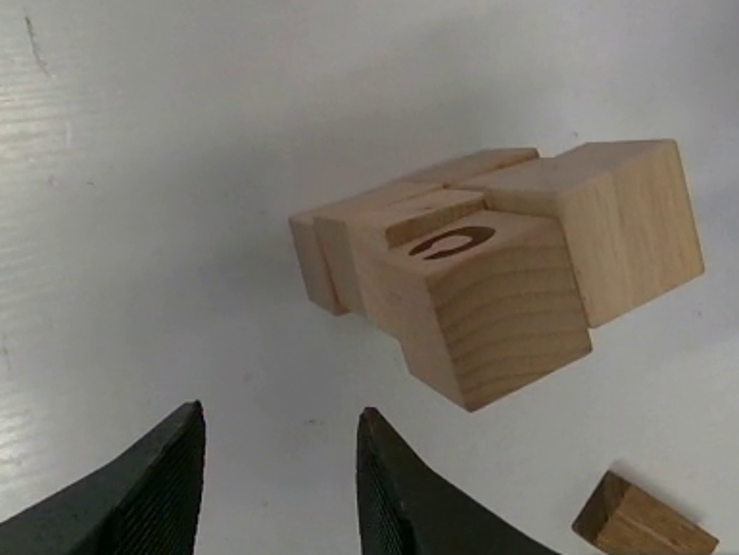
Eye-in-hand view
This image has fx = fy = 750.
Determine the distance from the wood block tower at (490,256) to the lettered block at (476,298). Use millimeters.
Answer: 8 mm
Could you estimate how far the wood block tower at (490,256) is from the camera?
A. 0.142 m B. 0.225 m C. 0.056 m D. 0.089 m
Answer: A
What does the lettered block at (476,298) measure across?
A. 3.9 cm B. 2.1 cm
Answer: A
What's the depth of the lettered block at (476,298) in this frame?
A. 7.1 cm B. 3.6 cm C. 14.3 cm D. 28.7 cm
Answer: C
